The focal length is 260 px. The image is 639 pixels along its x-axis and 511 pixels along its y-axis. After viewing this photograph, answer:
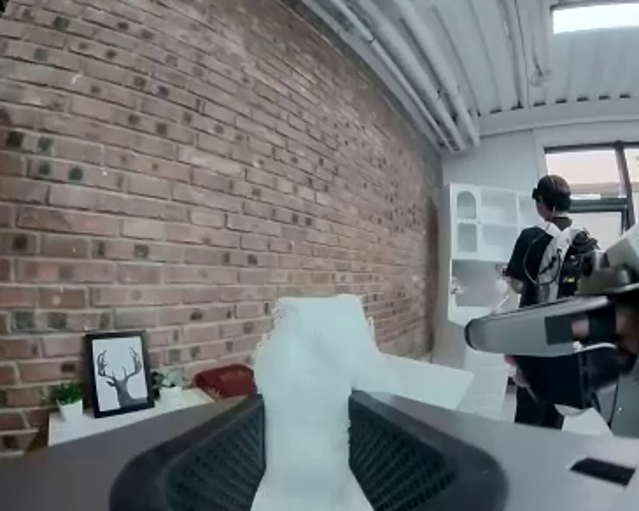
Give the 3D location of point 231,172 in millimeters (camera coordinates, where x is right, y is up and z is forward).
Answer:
(-286, 277, 829)

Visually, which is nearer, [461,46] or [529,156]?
[461,46]

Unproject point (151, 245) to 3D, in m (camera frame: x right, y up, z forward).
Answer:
(-0.445, 0.030, 0.629)

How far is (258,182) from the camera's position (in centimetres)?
91.1

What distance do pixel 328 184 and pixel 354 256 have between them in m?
0.403

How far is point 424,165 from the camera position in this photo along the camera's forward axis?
2.411 m

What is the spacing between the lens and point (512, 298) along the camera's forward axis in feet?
6.759

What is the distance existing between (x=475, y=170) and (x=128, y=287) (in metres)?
3.350

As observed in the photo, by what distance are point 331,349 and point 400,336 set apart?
1964 mm

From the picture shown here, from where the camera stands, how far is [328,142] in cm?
123.5

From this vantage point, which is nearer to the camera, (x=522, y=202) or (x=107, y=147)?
(x=107, y=147)

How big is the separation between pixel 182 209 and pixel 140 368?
449mm

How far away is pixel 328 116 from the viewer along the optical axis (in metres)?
1.245

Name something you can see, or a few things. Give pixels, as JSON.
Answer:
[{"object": "crumpled white paper wad", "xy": [315, 352]}]

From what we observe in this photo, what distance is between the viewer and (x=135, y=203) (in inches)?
23.49

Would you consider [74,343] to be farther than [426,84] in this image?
No

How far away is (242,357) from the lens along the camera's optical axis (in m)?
0.842

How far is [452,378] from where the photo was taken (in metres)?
0.861
